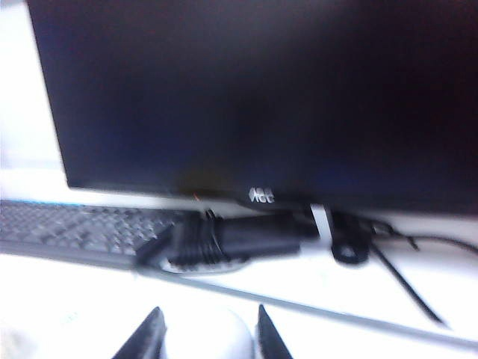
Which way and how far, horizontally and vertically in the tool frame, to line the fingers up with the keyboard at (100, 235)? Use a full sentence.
It's 17.2 cm left and 19.7 cm down in the gripper's frame.
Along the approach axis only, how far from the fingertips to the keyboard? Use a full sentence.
Counting only the direction the gripper points, the keyboard is ahead of the jaw tips by 25.4 cm.
